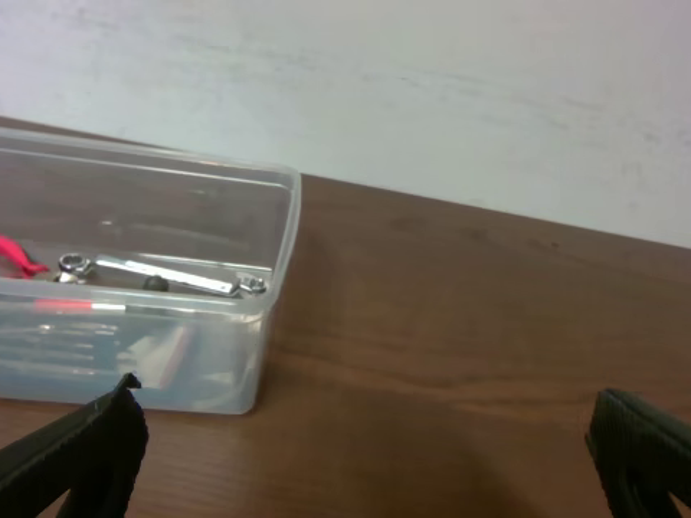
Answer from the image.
need to line the fingers up with the container at pixel [19, 338], which way, left or right? Tell me briefly.
=> Left, that's it.
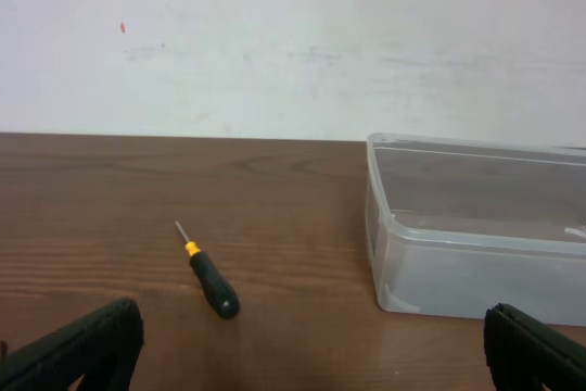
need to line the fingers up with the screwdriver at pixel [219, 293], which way, left or right? Tell me briefly.
=> Left, that's it.
